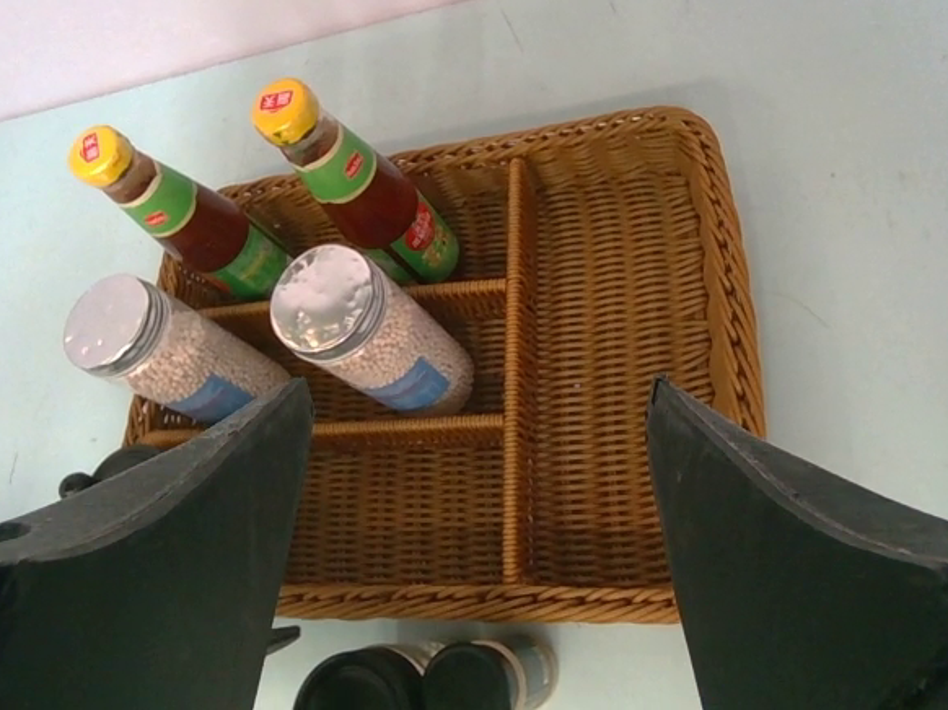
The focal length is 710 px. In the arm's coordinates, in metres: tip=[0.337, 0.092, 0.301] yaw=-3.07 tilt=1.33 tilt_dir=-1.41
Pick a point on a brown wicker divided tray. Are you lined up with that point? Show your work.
Brown wicker divided tray: at (479, 515)
Where the gripper would land, going straight down: (650, 543)
Offset right in the image: about -0.102 m
Offset up in the image: about 0.019 m
Image right, in the arm's axes = (cos(yaw), sin(yaw)) = (cos(-3.07), sin(-3.07)) = (-0.997, -0.072)
Image up, in the arm's axes = (-sin(yaw), cos(yaw)) = (0.072, -0.997)
Move = offset right * image right + offset up * image up = -0.102 * (-0.997, -0.072) + 0.019 * (0.072, -0.997) = (0.103, -0.012) m
Target = tip + move = (0.337, 0.092) + (0.103, -0.012) = (0.440, 0.080) m
Distance to move = sqrt(0.103^2 + (-0.012)^2) = 0.104 m
Lined up (within 0.02 m)? 0.104 >= 0.02, so no
